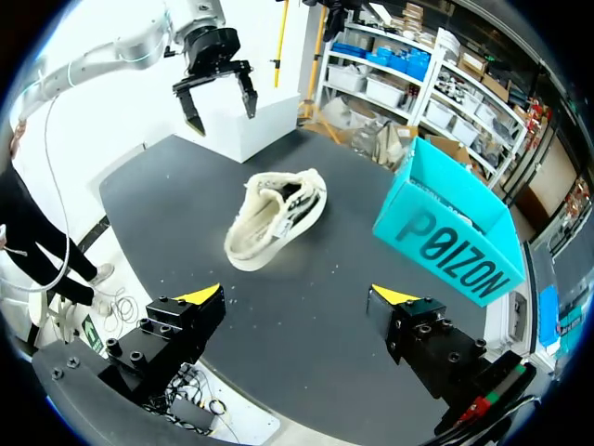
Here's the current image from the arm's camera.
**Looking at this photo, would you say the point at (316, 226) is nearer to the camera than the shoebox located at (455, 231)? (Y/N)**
N

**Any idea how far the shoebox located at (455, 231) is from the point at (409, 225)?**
9.5 centimetres

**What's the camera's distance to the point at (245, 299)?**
29.1 centimetres

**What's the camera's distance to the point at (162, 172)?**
45.5 centimetres

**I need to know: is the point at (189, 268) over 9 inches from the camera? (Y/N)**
Y

